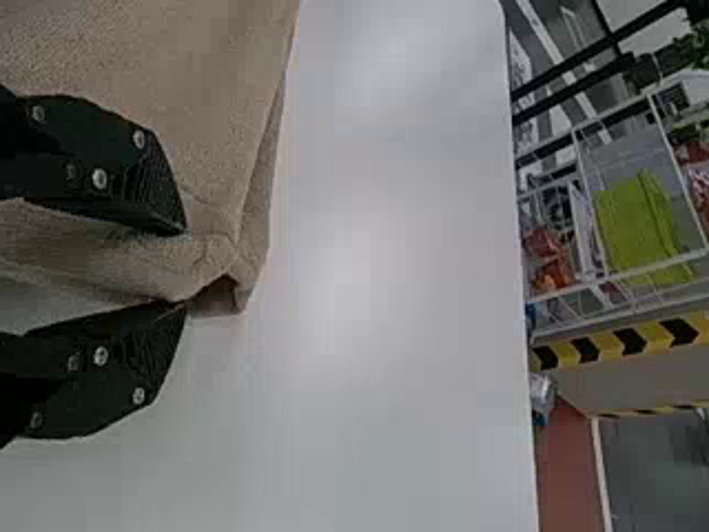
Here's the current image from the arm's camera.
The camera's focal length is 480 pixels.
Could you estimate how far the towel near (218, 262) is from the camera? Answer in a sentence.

That's 22.6 centimetres.

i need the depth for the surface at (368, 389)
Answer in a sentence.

I'd say 32.6 centimetres.

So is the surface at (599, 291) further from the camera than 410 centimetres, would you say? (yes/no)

no

